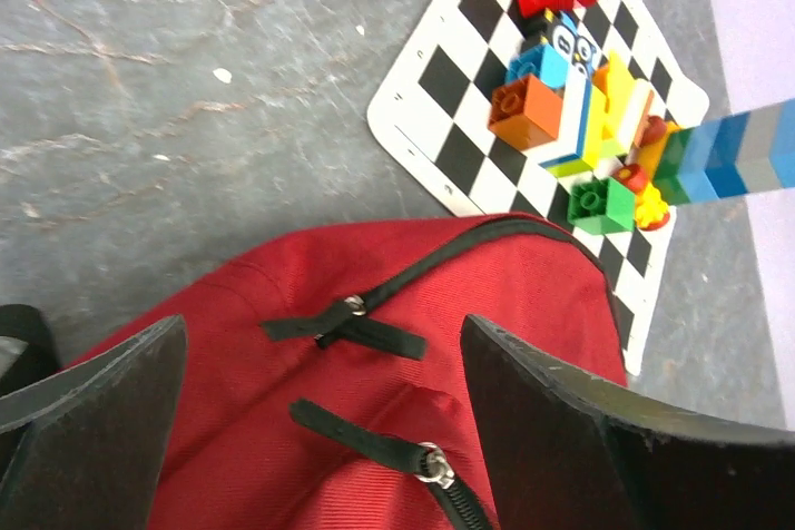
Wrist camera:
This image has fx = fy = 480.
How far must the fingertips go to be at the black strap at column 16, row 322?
0.126 metres
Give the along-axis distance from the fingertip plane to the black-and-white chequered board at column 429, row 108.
0.198 metres
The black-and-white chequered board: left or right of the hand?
right
